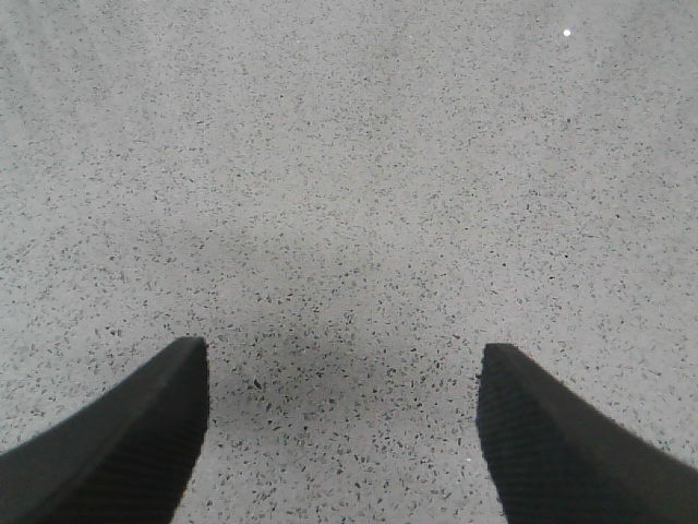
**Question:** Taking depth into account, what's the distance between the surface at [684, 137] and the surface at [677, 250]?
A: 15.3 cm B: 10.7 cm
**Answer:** B

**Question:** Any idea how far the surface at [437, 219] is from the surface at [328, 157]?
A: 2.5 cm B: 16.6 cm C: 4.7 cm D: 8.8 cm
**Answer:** D

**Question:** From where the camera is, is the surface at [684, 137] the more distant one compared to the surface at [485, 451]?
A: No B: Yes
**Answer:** B

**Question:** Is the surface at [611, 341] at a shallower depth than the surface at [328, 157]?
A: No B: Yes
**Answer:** B

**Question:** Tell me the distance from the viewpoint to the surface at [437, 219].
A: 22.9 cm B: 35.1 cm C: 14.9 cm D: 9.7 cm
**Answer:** B

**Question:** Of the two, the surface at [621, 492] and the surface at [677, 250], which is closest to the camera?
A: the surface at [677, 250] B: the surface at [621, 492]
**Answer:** B

